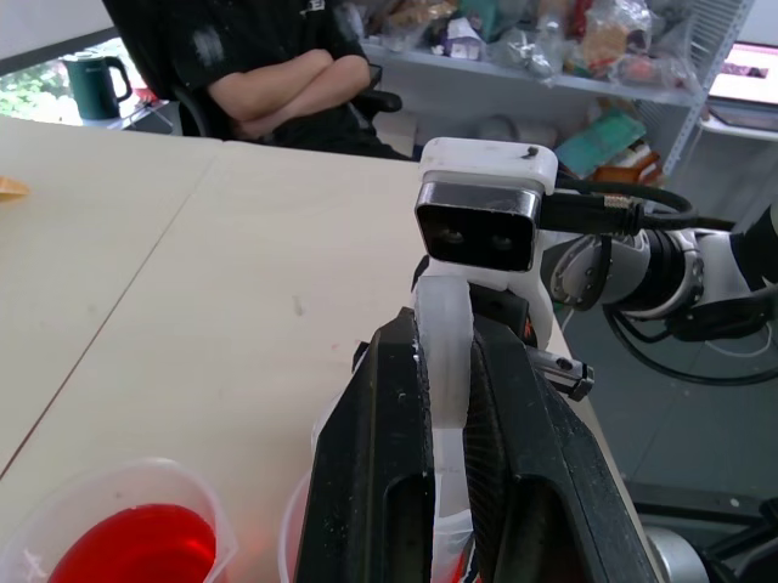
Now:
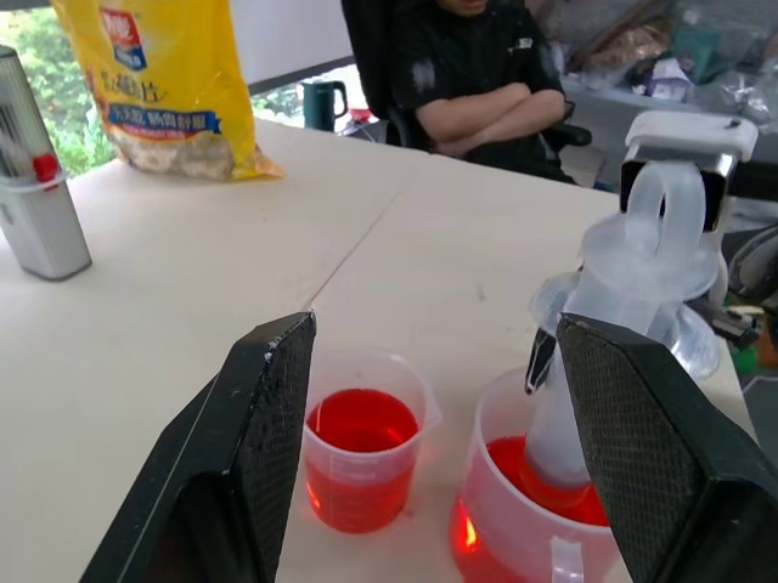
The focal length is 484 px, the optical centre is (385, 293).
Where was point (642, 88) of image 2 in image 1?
[440, 48]
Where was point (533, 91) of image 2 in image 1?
[335, 58]
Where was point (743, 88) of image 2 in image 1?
[526, 44]
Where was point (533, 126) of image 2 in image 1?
[340, 96]
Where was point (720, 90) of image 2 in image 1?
[507, 47]
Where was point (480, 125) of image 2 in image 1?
[284, 99]
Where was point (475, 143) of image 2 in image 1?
[282, 120]
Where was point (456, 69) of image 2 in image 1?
[246, 38]
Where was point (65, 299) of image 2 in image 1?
out of view
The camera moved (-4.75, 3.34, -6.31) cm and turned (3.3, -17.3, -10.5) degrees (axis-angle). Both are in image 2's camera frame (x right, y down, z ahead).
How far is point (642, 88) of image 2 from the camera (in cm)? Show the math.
Match in image 1: (440, 48)
Lens distortion: small
With the camera's turn undone = (440, 48) rotated by (-3.3, 17.3, 10.5) degrees = (640, 89)
Disparity in x = 640 - 642 = -2 px, too small to triangulate
Estimated depth ≈ 137.4 cm
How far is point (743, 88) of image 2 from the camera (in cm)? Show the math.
Match in image 1: (526, 44)
Lens distortion: too large to triangulate
Estimated depth ≈ 124.7 cm
